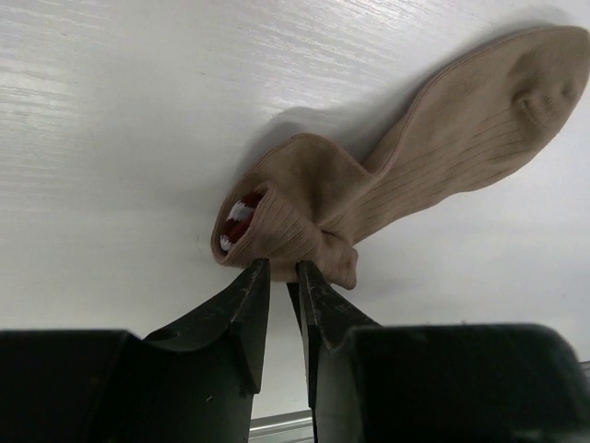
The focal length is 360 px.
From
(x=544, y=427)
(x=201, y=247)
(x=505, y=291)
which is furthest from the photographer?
(x=505, y=291)

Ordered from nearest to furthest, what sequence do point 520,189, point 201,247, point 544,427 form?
point 544,427 < point 201,247 < point 520,189

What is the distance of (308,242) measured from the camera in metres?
0.164

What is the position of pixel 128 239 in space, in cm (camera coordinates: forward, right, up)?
(16.2, -7.6, -0.6)

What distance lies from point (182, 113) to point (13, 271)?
4.04 inches

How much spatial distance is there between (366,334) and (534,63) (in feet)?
0.620

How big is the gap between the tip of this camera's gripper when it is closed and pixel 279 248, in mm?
13

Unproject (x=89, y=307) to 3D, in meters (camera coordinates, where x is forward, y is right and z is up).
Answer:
(0.179, -0.104, -0.040)

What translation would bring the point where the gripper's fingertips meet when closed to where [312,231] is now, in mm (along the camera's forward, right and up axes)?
(15, 12, 14)

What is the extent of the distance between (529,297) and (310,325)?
0.324 metres

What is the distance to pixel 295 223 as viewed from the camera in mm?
158

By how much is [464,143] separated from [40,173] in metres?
0.191

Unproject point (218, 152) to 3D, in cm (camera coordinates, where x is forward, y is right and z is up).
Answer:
(15.1, -3.3, 3.1)

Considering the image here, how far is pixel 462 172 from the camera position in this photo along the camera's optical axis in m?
0.194

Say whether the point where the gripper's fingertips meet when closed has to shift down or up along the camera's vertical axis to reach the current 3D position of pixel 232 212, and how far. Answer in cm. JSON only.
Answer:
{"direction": "up", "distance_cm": 2.2}

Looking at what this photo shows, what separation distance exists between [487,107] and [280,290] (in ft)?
0.482

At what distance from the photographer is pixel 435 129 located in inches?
6.83

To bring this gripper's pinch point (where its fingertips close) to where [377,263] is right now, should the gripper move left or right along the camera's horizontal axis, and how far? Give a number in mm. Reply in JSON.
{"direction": "right", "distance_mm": 56}

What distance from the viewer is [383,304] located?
25.9 cm

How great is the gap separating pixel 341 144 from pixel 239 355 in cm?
11.8

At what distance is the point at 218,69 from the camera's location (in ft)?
0.432

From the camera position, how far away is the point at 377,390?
0.101ft

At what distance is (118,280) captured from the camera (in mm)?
174

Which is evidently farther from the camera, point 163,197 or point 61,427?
point 163,197

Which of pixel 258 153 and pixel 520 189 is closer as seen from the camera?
pixel 258 153

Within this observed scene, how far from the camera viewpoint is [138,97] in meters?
0.129

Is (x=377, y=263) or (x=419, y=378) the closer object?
(x=419, y=378)
